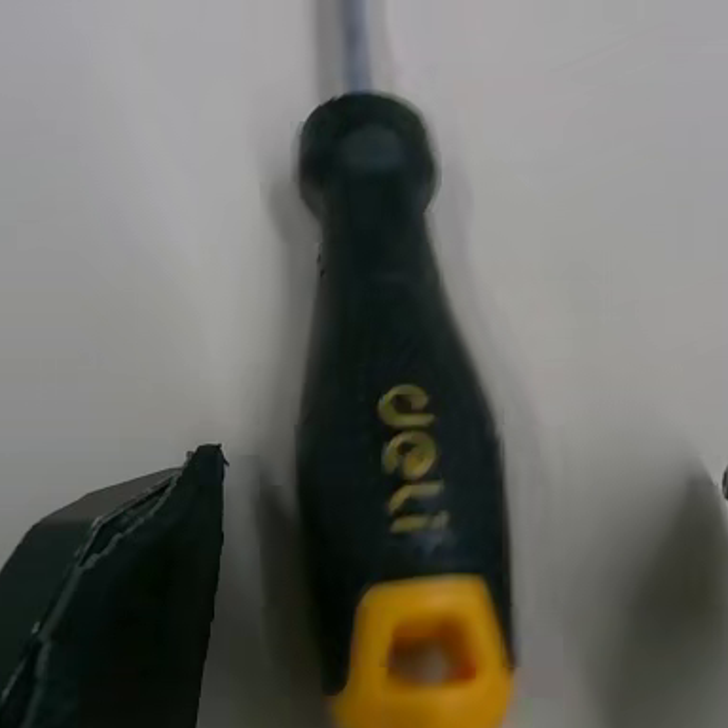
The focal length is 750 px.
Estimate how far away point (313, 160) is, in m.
0.103
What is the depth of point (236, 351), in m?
0.101
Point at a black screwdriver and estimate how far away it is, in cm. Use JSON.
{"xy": [400, 482], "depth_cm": 8.3}
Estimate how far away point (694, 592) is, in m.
0.101
